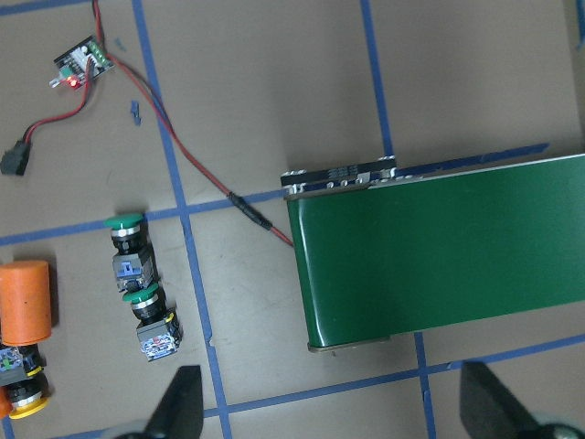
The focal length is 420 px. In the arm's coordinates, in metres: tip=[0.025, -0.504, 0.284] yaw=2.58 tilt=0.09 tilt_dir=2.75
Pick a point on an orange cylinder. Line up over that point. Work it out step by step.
Orange cylinder: pixel (25, 296)
Where the gripper would land: (282, 244)
Error right in the picture ≈ -0.261 m
Error up in the picture ≈ -0.039 m
Picture right, in the arm's axes = (cos(yaw), sin(yaw)) = (cos(2.58), sin(2.58)) = (-0.846, 0.533)
Picture up, in the arm's axes = (-sin(yaw), cos(yaw)) = (-0.533, -0.846)
Move = error right × picture right + error up × picture up = -0.261 × (-0.846, 0.533) + (-0.039) × (-0.533, -0.846) = (0.242, -0.106) m
Goal = tip + move = (0.025, -0.504) + (0.242, -0.106) = (0.267, -0.610) m
Length of the move = √(0.242² + (-0.106)²) = 0.264 m
Already lined up (within 0.02 m)? 0.264 ≥ 0.02, so no
